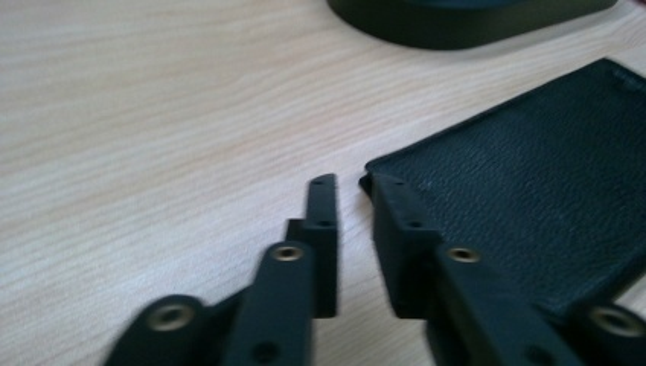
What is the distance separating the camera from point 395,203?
0.286 feet

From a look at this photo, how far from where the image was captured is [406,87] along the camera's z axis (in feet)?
0.663

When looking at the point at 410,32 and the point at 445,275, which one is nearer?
the point at 445,275

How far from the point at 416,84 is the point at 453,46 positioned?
0.169 ft

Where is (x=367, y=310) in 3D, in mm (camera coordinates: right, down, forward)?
(16, 47, 122)

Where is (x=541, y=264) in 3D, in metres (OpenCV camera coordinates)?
(0.077, 0.029, 0.116)

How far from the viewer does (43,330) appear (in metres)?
0.110

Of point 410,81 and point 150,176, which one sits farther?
point 410,81

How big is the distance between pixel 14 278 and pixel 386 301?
0.136m

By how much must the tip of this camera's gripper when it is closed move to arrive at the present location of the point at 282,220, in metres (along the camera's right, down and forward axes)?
(-0.027, 0.008, 0.028)

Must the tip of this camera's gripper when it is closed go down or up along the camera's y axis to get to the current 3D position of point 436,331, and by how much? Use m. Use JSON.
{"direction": "down", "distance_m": 0.024}

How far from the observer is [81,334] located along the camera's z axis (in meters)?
0.110

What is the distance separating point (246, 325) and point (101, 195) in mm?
124

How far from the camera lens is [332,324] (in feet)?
0.387

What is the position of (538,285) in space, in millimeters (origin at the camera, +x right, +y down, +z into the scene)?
(71, 34, 108)

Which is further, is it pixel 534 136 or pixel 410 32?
pixel 410 32

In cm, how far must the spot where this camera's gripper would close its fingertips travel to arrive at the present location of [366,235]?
3.2

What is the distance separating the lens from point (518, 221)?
0.134 meters

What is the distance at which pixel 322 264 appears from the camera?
7.8 centimetres

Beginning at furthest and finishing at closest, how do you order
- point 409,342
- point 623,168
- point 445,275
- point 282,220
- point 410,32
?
point 410,32 → point 623,168 → point 282,220 → point 409,342 → point 445,275

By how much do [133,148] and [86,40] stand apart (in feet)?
0.347

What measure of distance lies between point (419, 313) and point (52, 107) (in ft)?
0.659

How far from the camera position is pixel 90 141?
15.9cm

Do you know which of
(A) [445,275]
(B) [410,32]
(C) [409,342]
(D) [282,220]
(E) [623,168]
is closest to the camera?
(A) [445,275]

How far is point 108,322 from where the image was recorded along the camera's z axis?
113 mm

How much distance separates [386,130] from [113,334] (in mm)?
148

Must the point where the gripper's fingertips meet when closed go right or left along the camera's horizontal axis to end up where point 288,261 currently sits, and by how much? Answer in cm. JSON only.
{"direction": "left", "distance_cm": 1.7}
